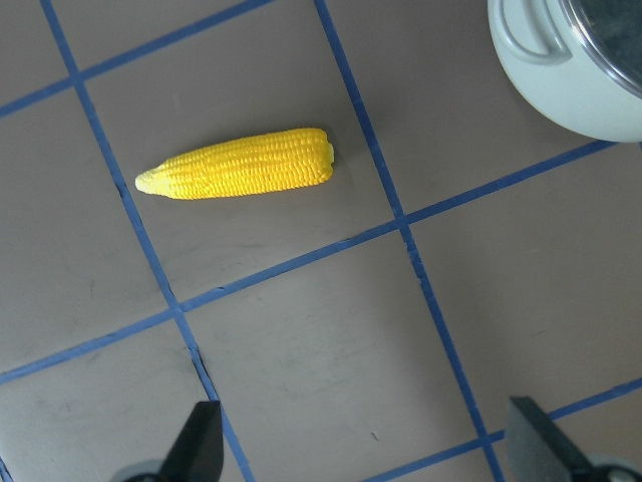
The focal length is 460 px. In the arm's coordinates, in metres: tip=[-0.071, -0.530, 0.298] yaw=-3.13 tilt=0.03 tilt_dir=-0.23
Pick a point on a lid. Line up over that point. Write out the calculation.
Lid: pixel (614, 55)
Spot straight below the gripper: (346, 271)
Gap right in the picture ≈ 0.172 m
Gap up in the picture ≈ 0.163 m
Picture right, in the arm's axes = (cos(yaw), sin(yaw)) = (cos(-3.13), sin(-3.13)) = (-1.000, -0.012)
Picture up, in the arm's axes = (-sin(yaw), cos(yaw)) = (0.012, -1.000)
Move = gap right × picture right + gap up × picture up = 0.172 × (-1.000, -0.012) + 0.163 × (0.012, -1.000) = (-0.170, -0.165) m
New position = tip + move = (-0.071, -0.530) + (-0.170, -0.165) = (-0.241, -0.695) m
Length of the move = √((-0.170)² + (-0.165)²) = 0.237 m
Lined up to begin with (within 0.02 m)? 0.237 ≥ 0.02, so no
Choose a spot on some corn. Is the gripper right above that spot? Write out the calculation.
Corn: pixel (288, 160)
Spot straight below the gripper: (346, 271)
Gap right in the picture ≈ -0.050 m
Gap up in the picture ≈ 0.105 m
Picture right, in the arm's axes = (cos(yaw), sin(yaw)) = (cos(-3.13), sin(-3.13)) = (-1.000, -0.012)
Picture up, in the arm's axes = (-sin(yaw), cos(yaw)) = (0.012, -1.000)
Move = gap right × picture right + gap up × picture up = -0.050 × (-1.000, -0.012) + 0.105 × (0.012, -1.000) = (0.051, -0.104) m
New position = tip + move = (-0.071, -0.530) + (0.051, -0.104) = (-0.020, -0.634) m
Length of the move = √(0.051² + (-0.104)²) = 0.116 m
Lined up (within 0.02 m)? 0.116 ≥ 0.02, so no
